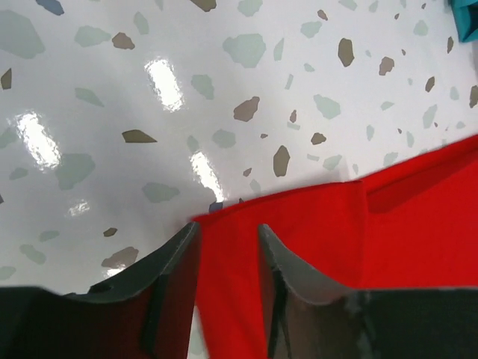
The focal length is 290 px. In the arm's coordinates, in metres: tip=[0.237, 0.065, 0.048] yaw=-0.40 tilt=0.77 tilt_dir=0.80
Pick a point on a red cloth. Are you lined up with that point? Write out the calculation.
Red cloth: pixel (396, 228)
Going straight down, the gripper lands at: (209, 212)
Gap right in the picture ≈ 0.158 m
Gap up in the picture ≈ -0.025 m
Picture right, in the arm's axes = (cos(yaw), sin(yaw)) = (cos(-0.40), sin(-0.40)) = (0.921, -0.389)
Picture up, in the arm's axes = (-sin(yaw), cos(yaw)) = (0.389, 0.921)
Move = gap right × picture right + gap up × picture up = 0.158 × (0.921, -0.389) + (-0.025) × (0.389, 0.921) = (0.136, -0.084) m
Target = tip + move = (0.237, 0.065) + (0.136, -0.084) = (0.373, -0.019) m
Distance to move = √(0.136² + (-0.084)²) = 0.160 m
Lined up (within 0.02 m)? 0.160 ≥ 0.02, so no
